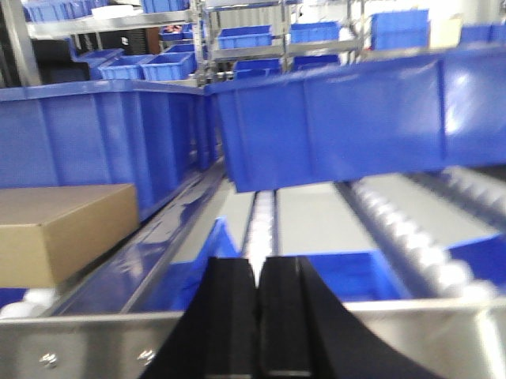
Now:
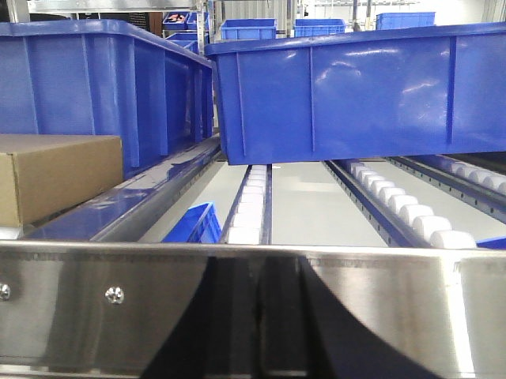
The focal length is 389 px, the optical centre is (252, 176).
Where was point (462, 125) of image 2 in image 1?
[455, 142]
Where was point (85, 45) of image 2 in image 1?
[95, 103]
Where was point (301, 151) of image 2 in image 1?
[303, 176]
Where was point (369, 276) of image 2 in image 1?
hidden
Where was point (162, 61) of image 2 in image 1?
[166, 104]
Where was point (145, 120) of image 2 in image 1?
[154, 163]
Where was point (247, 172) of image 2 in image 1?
[252, 199]
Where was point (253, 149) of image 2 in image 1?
[257, 177]
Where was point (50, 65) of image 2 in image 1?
[64, 123]
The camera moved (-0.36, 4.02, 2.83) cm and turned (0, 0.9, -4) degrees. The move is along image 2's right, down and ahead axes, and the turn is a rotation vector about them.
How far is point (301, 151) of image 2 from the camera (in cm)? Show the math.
In image 1: (303, 176)
Lens distortion: small
Corrected for the turn = (303, 176) rotated by (0, -0.9, 4) degrees = (297, 179)
Disparity in y = 179 − 151 = 28 px
Pixels from centre = 179 − 176 = 3 px
Depth = (focal length × move down − pixels from centre × move ahead) / disparity = (389 × 4.02 − 3 × 2.83) / 28 = (1563.78 − 8.49) / 28 = 1555.29 / 28 = 55.5 cm
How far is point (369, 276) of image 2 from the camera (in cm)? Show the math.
In image 1: hidden, so can't triangulate
Depth ≈ 18.0 cm
